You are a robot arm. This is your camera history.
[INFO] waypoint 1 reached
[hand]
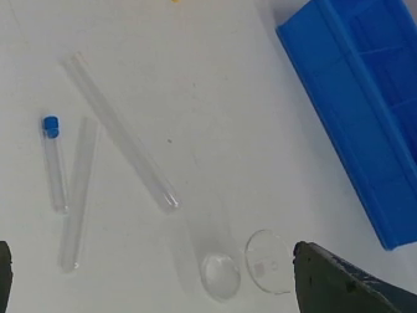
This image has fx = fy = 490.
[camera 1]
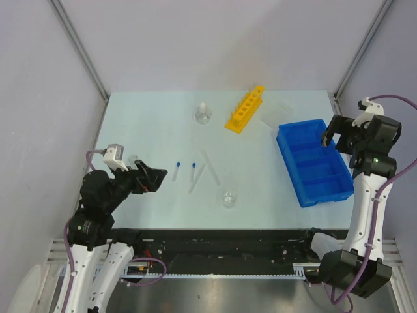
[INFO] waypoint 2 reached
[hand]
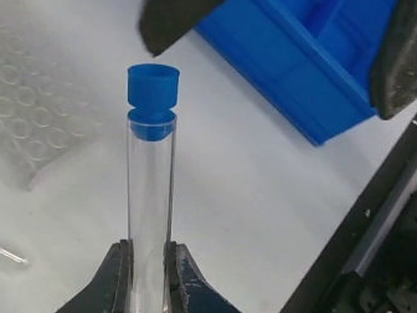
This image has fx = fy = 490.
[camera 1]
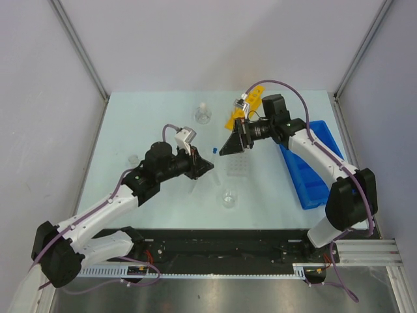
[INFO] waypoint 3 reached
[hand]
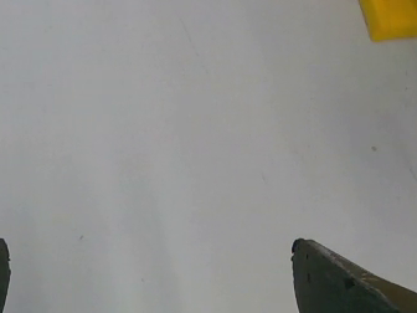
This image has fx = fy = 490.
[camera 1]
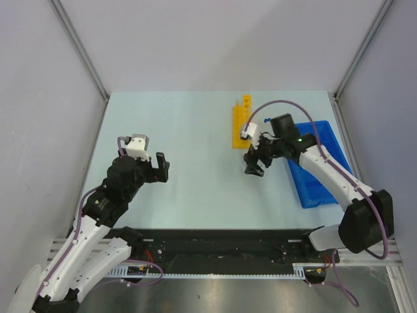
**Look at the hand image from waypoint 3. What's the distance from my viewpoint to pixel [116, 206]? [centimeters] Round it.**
37

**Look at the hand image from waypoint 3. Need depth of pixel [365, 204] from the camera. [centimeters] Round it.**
41

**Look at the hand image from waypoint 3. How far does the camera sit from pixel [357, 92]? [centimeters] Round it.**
45

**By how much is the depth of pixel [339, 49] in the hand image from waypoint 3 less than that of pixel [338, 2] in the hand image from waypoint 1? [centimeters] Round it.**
23

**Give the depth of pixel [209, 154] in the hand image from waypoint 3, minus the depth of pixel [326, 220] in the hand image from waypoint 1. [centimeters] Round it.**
-20

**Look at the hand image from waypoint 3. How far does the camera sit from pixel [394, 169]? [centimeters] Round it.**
43

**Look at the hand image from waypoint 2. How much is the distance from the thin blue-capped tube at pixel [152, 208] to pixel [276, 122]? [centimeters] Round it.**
39

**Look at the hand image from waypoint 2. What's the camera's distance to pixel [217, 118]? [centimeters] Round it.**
47

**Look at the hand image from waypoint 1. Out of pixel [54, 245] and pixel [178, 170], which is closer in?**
pixel [54, 245]

